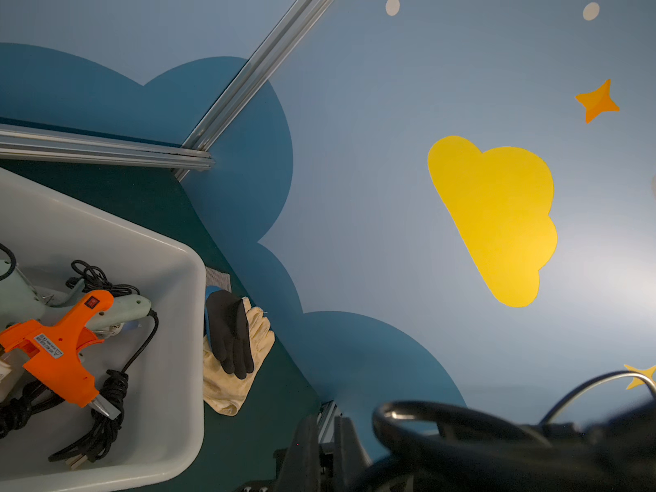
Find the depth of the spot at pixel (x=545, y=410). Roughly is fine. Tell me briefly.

About 56 centimetres from the camera.

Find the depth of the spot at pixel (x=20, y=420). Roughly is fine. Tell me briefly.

About 29 centimetres from the camera.

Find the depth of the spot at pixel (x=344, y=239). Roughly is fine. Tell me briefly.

About 65 centimetres from the camera.

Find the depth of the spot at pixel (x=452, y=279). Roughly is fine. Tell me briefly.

About 58 centimetres from the camera.

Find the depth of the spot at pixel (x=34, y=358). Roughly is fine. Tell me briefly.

About 28 centimetres from the camera.

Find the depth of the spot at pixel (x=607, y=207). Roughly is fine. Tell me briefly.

About 47 centimetres from the camera.

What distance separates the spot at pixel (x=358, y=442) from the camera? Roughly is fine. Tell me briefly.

8 centimetres, roughly.

